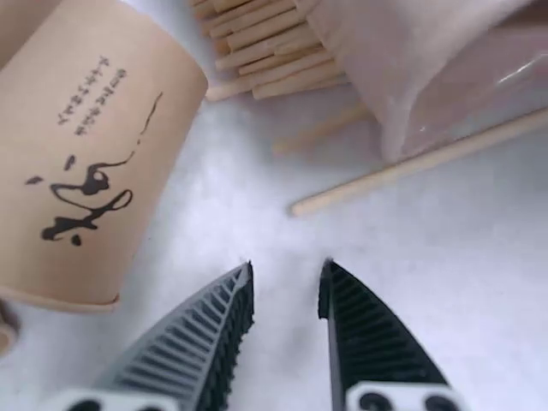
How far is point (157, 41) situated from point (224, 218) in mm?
66

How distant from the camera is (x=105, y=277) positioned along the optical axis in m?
0.120

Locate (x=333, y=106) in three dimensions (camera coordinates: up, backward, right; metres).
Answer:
(0.038, -0.145, 0.022)

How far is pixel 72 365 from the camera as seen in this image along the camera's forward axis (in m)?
0.156

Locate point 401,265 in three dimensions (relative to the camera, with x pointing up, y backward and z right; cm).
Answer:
(-2.0, -13.6, 4.5)

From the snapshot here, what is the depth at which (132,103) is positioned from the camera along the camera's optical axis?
11.7 cm

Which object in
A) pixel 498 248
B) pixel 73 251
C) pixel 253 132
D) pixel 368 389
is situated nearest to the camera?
pixel 368 389

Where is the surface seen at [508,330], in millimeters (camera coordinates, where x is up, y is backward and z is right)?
(-39, -124, 75)

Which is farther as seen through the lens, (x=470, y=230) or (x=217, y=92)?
(x=217, y=92)

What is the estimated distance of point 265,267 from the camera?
14.6 centimetres

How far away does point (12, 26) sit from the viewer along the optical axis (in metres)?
0.148

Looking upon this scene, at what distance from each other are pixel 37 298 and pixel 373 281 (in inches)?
4.10

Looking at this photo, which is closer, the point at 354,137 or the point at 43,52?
the point at 43,52

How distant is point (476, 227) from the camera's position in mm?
132

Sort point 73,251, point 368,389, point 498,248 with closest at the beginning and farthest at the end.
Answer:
point 368,389 → point 73,251 → point 498,248

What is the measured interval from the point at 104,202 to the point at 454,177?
4.53 inches

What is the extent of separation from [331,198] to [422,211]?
0.105 ft

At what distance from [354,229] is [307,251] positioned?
1.9 centimetres

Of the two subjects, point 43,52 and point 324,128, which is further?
point 324,128

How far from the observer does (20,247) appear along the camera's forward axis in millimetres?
101

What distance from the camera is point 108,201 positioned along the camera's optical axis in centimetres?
11.5

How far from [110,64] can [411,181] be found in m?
0.106

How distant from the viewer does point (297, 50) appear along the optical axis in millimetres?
149
